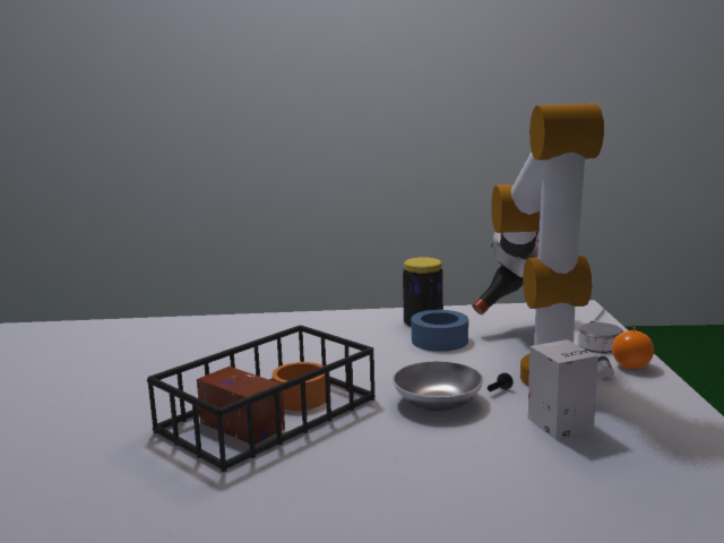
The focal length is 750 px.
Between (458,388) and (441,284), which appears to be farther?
(441,284)

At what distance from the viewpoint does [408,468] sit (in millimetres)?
1037

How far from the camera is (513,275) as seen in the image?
152.0 centimetres

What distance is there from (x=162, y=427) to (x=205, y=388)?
0.090 metres

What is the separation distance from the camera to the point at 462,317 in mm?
1507

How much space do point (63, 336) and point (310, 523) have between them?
35.99 inches

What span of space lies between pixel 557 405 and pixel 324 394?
383 mm

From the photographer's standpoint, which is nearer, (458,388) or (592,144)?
(592,144)

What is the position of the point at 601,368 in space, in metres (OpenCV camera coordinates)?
(0.417, 0.169, 1.299)

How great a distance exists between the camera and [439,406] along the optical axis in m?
1.175

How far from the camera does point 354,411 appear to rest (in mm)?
1218

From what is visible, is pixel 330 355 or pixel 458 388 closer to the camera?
pixel 458 388

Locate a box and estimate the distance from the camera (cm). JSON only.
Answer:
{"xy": [562, 388], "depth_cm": 108.2}

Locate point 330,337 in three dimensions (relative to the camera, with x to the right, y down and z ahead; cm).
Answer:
(-5.3, 11.4, 129.3)

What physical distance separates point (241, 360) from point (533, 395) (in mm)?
581

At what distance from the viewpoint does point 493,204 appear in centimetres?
137.7

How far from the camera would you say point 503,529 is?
2.929 ft

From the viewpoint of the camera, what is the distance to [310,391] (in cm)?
122.5
